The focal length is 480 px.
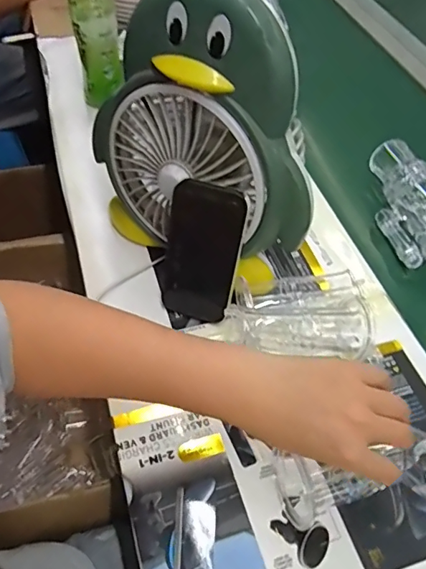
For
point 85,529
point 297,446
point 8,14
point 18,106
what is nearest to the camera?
point 297,446

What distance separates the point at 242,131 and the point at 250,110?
2.0 cm

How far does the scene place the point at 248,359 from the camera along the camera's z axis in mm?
347

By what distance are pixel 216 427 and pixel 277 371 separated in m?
0.148

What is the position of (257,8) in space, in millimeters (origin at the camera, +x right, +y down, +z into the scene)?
(35, -217, 389)

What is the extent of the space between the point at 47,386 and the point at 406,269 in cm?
45.4

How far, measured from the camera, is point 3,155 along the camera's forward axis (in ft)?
4.133

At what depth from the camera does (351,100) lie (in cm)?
90.0

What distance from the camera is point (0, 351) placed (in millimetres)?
335

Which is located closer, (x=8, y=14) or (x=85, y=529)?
(x=85, y=529)

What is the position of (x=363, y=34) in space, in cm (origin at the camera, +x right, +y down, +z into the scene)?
(26.4, -43.7, 86.7)

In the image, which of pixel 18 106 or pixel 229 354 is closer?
pixel 229 354

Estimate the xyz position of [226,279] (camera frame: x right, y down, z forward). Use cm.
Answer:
(1.4, -0.4, 50.5)

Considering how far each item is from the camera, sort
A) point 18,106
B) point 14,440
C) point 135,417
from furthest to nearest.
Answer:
point 18,106, point 14,440, point 135,417

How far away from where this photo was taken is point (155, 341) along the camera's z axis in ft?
1.176

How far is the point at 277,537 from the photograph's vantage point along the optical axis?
1.332 feet

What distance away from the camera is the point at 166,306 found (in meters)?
0.543

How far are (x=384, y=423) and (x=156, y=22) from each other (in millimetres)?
375

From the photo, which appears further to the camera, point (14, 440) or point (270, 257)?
point (14, 440)

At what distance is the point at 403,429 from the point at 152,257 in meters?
0.347

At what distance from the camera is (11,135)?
124.2cm

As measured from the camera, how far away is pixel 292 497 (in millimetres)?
420

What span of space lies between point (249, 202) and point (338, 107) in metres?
0.551
